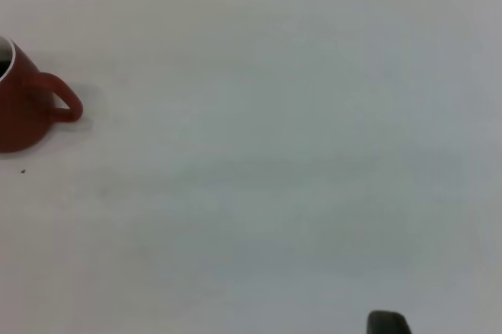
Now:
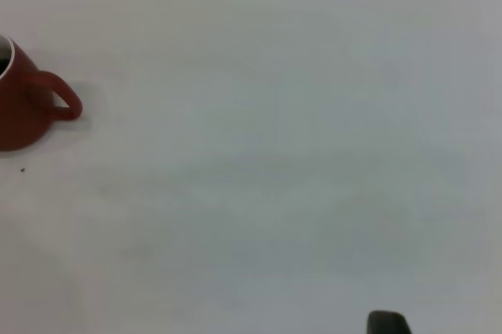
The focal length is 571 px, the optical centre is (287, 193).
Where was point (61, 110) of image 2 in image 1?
[62, 112]
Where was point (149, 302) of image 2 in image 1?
[149, 303]
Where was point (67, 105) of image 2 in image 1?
[67, 107]
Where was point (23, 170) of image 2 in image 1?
[23, 172]
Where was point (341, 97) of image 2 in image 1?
[341, 99]
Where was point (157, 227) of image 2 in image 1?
[157, 228]
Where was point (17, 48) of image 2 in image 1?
[18, 50]
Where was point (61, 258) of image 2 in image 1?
[61, 259]
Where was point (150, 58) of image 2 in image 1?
[150, 60]
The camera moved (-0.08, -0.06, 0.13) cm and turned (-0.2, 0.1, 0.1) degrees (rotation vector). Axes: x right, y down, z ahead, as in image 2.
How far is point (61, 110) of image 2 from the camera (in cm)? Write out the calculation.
Same point in image 1: (62, 112)
Lens distortion: small
Corrected for the turn = (62, 112) rotated by (0.2, -0.1, -0.1) degrees = (61, 110)
Shift in x = 61 - 61 = 0 px, too small to triangulate
Depth by eye: about 57.8 cm
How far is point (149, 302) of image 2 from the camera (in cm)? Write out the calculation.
Same point in image 1: (149, 303)
Lens distortion: small
Corrected for the turn = (149, 303) rotated by (0.2, -0.1, -0.1) degrees = (148, 301)
Shift in x = 148 - 149 = -1 px, too small to triangulate
Depth by eye: about 49.5 cm
